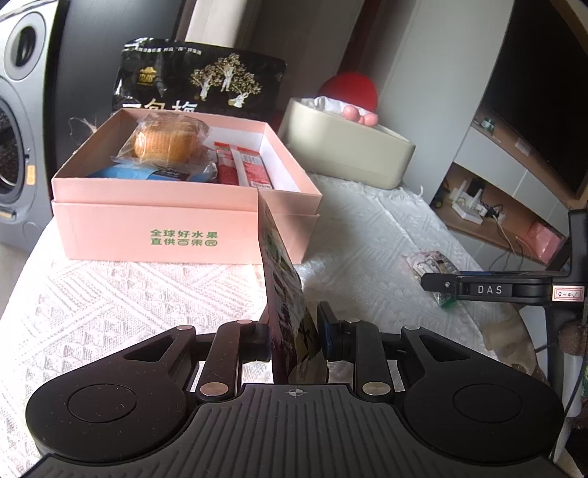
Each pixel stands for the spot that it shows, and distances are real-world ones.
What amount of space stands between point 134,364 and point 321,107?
44.9 cm

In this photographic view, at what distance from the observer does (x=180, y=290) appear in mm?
178

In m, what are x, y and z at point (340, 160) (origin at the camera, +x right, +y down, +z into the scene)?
(0.072, -0.131, 0.418)

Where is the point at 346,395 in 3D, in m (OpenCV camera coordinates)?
(0.012, 0.037, 0.058)

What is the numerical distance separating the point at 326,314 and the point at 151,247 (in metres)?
0.131

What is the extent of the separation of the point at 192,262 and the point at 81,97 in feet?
1.928

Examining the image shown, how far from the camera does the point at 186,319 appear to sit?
6.35 inches

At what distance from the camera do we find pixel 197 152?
0.675 feet

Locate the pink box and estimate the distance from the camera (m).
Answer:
(158, 228), 0.170 m

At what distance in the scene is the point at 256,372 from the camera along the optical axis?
0.147 m

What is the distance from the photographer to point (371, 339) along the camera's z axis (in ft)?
0.287

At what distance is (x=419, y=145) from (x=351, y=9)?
2.029 feet

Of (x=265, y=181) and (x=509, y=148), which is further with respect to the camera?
(x=509, y=148)

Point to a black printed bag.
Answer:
(199,77)

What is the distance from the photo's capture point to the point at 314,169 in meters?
0.421

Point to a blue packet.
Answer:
[121, 173]

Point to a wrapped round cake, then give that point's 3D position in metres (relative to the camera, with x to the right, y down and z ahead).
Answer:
[165, 142], at (-0.102, -0.079, 0.189)

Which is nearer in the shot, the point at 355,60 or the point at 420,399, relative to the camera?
the point at 420,399

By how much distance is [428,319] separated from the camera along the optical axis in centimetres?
23.0

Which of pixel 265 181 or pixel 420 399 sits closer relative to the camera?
pixel 420 399

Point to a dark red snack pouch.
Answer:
(285, 294)

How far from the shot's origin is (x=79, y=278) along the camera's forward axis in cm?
15.0
